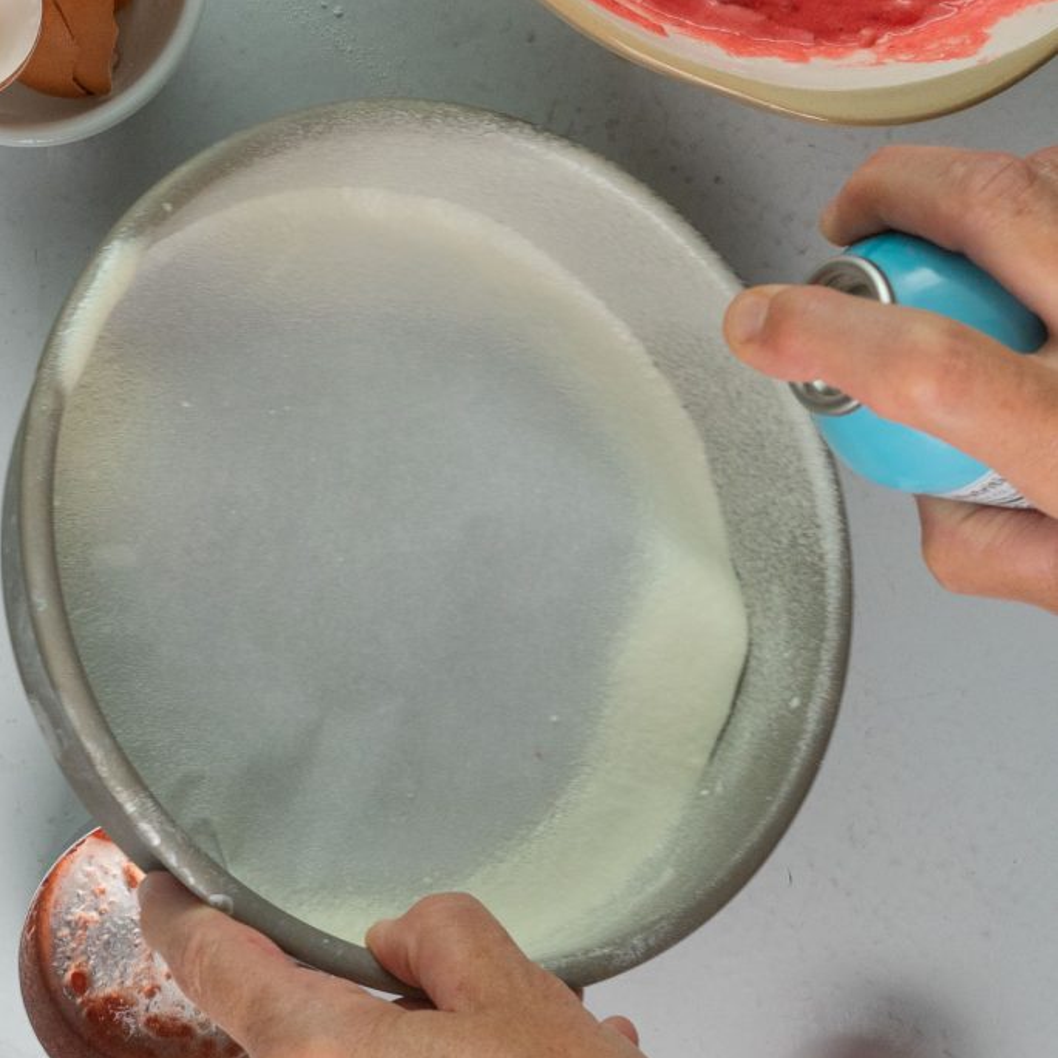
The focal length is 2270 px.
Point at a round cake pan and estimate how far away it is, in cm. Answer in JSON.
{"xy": [218, 496], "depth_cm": 64.9}
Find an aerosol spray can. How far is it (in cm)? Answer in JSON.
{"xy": [930, 294], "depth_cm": 56.6}
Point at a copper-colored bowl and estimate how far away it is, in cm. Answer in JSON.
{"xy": [119, 996], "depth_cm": 71.7}
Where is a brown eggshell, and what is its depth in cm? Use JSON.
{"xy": [76, 33], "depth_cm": 64.6}
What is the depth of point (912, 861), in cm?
75.5
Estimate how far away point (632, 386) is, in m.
0.69
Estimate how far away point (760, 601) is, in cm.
69.3
